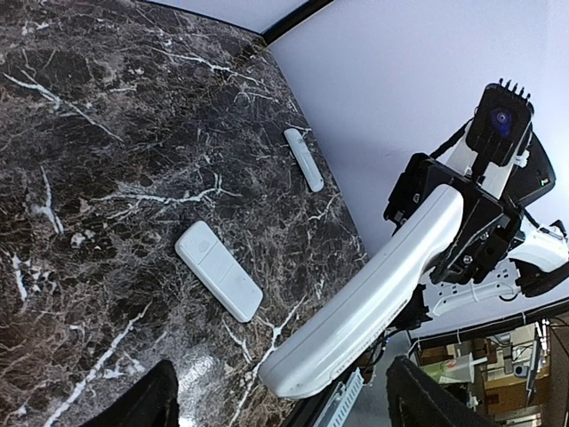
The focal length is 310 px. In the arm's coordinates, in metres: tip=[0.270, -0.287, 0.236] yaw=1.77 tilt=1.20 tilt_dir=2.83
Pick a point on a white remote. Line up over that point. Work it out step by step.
White remote: pixel (200, 248)
Spot straight below the gripper: (88, 358)
Offset right in the picture ≈ 0.102 m
Offset up in the picture ≈ 0.141 m
Picture right, in the arm's axes = (cos(yaw), sin(yaw)) = (cos(1.77), sin(1.77)) = (-0.198, 0.980)
Picture up, in the arm's axes = (-sin(yaw), cos(yaw)) = (-0.980, -0.198)
Move = offset right × picture right + offset up × picture up = 0.102 × (-0.198, 0.980) + 0.141 × (-0.980, -0.198) = (-0.158, 0.072) m
New position = tip + move = (0.270, -0.287) + (-0.158, 0.072) = (0.112, -0.215) m
Distance to move = √((-0.158)² + 0.072²) = 0.174 m
Lined up to begin with (within 0.02 m)? 0.174 ≥ 0.02, so no
